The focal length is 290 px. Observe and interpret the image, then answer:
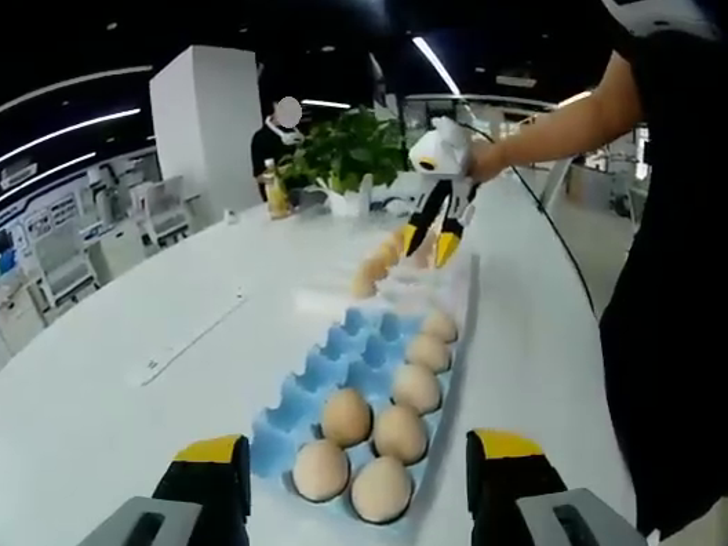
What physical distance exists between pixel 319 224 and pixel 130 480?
766 millimetres

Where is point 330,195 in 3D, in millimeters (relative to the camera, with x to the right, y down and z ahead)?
(-101, -239, 871)

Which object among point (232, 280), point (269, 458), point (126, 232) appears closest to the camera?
point (269, 458)

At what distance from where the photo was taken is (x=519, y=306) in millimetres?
385

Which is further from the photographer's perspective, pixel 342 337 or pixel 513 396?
pixel 342 337

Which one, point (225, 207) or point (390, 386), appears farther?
point (225, 207)

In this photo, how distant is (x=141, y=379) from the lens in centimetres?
29.1

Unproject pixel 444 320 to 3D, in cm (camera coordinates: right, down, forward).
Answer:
(8.7, 5.0, 30.4)

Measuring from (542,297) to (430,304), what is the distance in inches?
8.00

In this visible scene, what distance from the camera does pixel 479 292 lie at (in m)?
0.43

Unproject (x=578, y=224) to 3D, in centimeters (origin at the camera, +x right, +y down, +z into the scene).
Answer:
(266.7, -67.7, 289.7)

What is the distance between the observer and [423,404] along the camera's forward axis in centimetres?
21.0

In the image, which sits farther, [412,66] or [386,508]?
[412,66]

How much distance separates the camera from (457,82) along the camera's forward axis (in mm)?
4631

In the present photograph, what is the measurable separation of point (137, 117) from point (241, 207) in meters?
3.05

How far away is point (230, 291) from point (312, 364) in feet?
0.98

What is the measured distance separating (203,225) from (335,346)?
3.06 meters

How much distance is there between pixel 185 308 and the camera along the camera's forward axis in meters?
0.46

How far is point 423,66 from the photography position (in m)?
4.20

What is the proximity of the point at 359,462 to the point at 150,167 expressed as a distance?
19.114ft

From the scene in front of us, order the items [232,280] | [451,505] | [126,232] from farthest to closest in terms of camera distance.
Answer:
[126,232] > [232,280] > [451,505]

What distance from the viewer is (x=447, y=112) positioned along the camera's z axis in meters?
5.10

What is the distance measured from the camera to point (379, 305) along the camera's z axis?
1.203 ft
